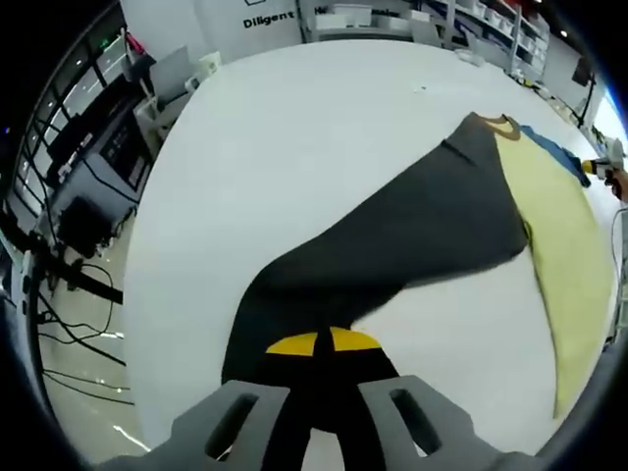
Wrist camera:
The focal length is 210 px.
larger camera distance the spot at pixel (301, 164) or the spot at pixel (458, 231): The spot at pixel (301, 164)
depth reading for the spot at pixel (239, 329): 0.124 m
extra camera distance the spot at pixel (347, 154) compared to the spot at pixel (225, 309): 0.059 m
